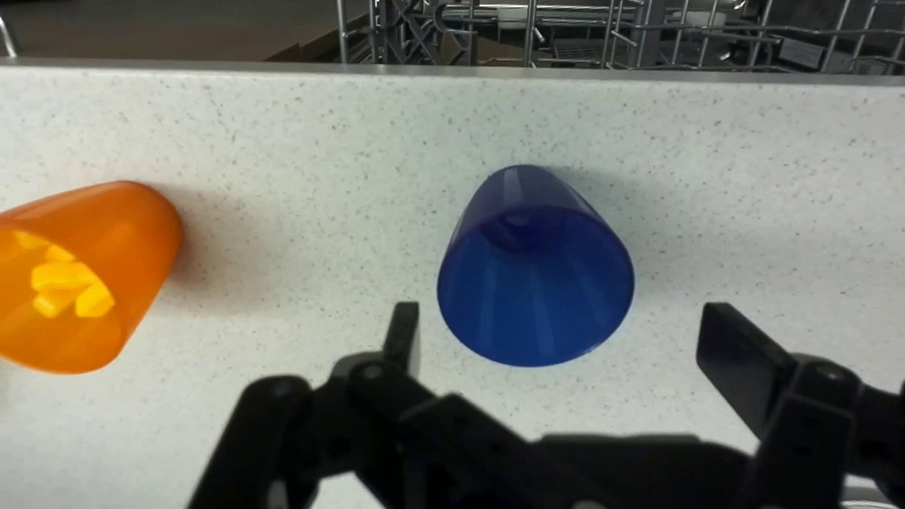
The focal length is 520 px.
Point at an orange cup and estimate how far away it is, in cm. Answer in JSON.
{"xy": [102, 230], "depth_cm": 22.7}
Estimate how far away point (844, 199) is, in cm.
26.5
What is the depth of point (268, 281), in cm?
30.6
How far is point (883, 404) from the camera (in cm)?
11.1
